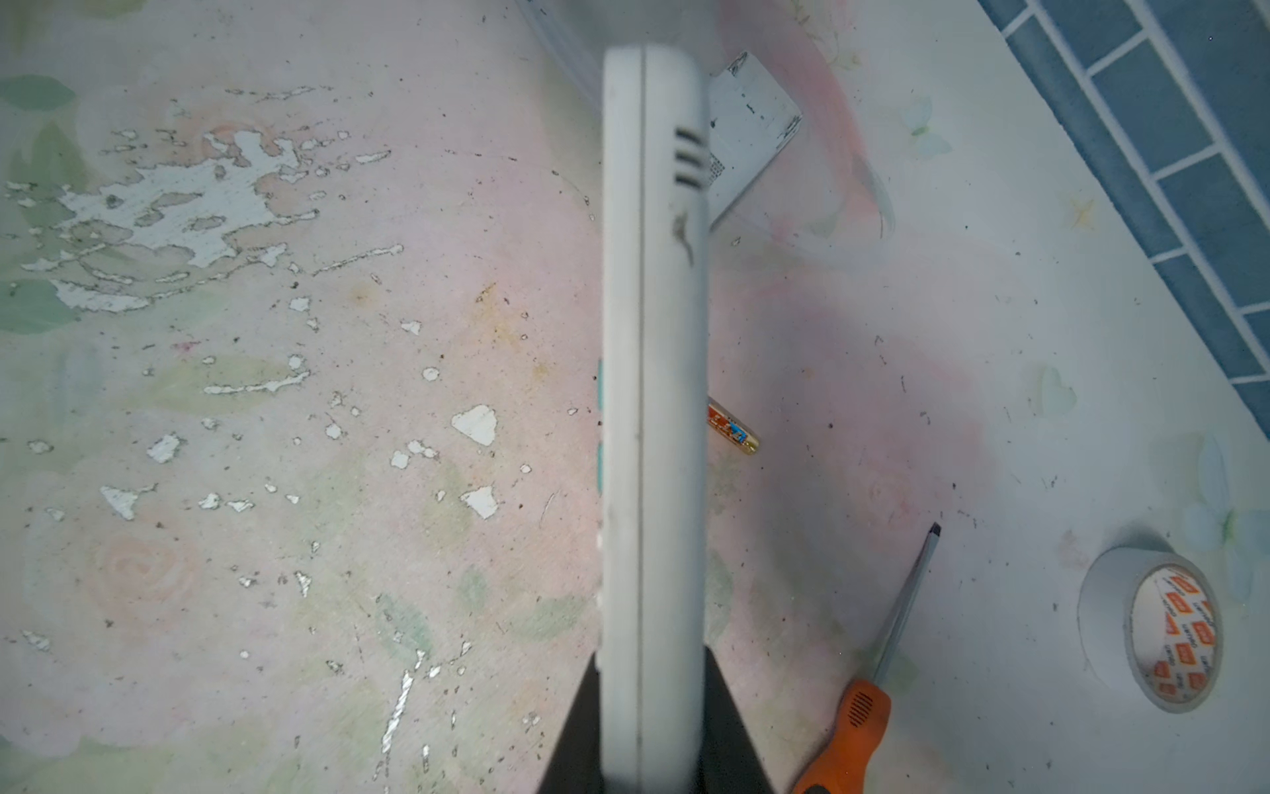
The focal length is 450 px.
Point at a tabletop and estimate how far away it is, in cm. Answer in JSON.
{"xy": [274, 549], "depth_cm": 19.8}
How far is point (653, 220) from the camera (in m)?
0.059
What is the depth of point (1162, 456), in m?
0.338
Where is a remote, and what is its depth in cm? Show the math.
Position in the image: (652, 344)
Opposite edges: (601, 418), (704, 419)
Apparent size = √((704 - 601)² + (419 - 418)²) = 103 px
Physical size ≈ 1.4 cm
Depth = focal length × physical size / apparent size = 450 × 1.4 / 103 = 6.1 cm
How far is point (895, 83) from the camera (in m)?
0.309
